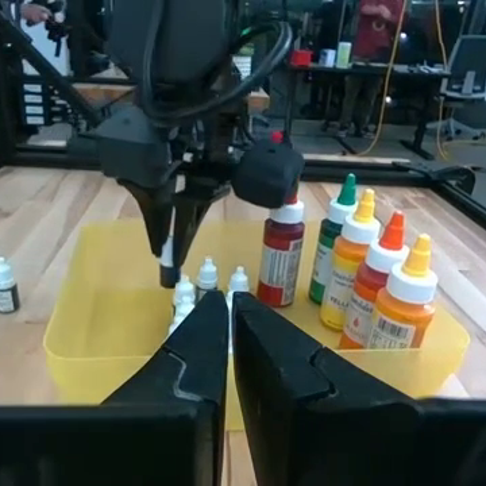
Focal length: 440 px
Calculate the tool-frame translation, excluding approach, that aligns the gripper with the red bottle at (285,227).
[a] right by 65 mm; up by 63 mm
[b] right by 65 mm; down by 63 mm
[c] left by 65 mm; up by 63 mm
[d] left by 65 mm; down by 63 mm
[b]
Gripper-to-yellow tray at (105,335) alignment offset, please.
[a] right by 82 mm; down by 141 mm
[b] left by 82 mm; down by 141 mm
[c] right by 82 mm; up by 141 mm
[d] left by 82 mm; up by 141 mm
[b]
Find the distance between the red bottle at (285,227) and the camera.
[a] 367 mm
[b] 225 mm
[a]
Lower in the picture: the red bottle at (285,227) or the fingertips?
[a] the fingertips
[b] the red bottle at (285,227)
[a]
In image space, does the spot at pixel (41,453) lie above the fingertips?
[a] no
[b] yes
[a]
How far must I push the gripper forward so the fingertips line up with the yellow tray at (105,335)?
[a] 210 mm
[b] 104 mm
[a]
